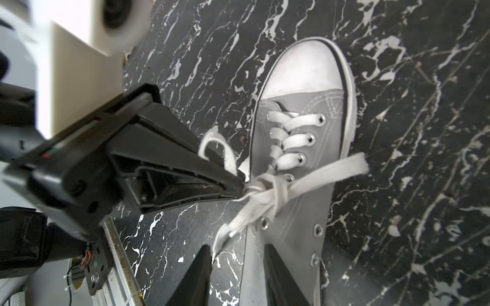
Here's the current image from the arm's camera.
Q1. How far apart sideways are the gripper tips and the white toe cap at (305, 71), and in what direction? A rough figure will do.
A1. right by 5 centimeters

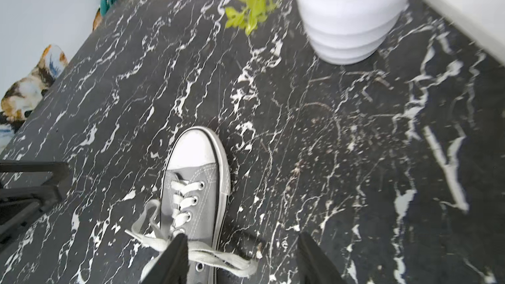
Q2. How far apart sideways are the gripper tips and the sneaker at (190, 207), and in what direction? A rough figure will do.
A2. left by 6 centimeters

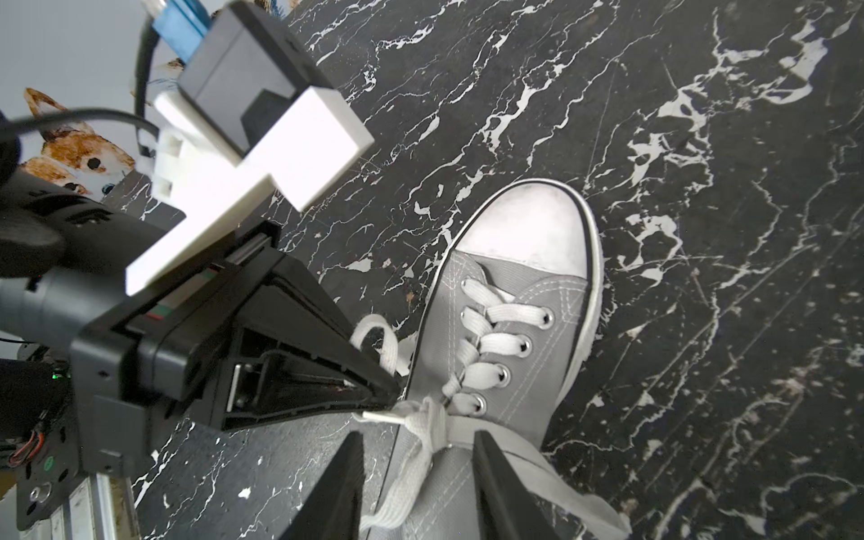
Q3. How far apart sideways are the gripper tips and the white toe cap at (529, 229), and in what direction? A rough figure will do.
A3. right by 5 centimeters

